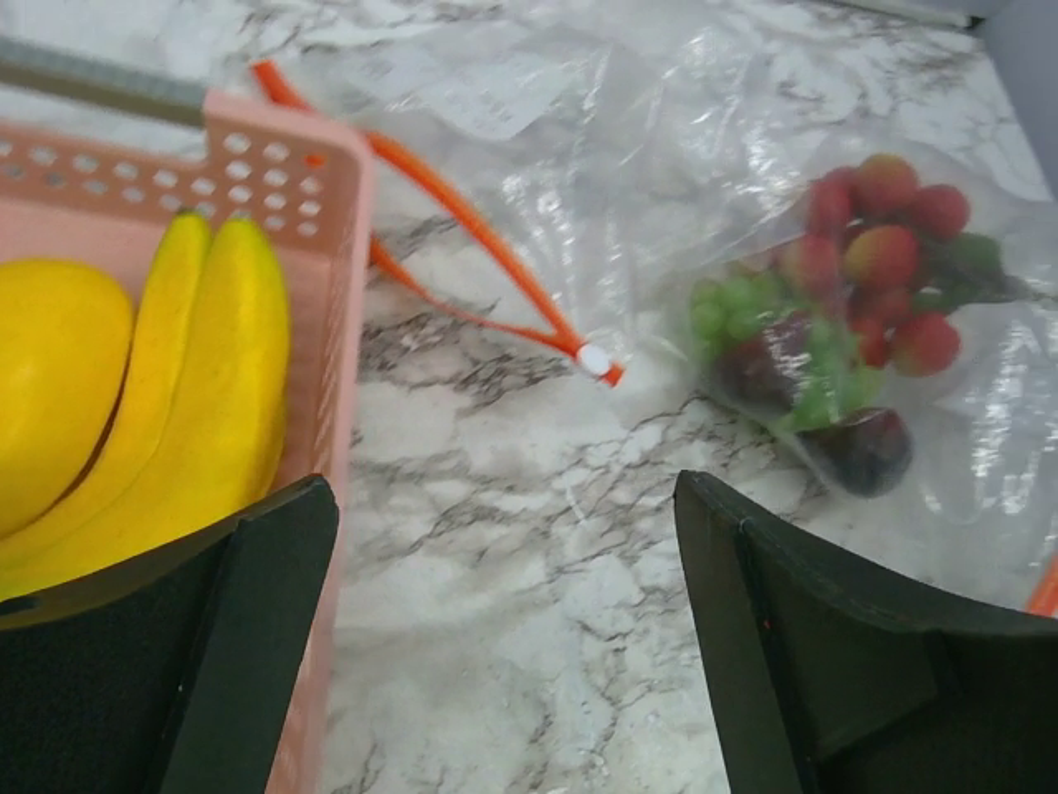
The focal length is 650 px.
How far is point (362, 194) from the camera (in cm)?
25.4
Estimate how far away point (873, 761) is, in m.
0.069
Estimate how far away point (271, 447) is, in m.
0.247
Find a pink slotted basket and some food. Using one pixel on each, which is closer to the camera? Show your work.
Pink slotted basket: pixel (291, 169), depth ≈ 27.1 cm
Food: pixel (63, 310), depth ≈ 23.1 cm
Compare the depths: 23.1 < 27.1
Closer to the camera: food
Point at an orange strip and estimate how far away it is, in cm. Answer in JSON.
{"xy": [281, 91], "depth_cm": 33.5}
